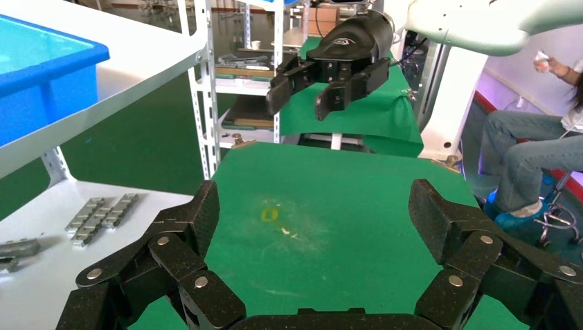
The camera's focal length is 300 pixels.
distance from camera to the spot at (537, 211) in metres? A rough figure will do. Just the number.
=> 1.7
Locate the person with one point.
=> (531, 151)
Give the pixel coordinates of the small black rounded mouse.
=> not in frame
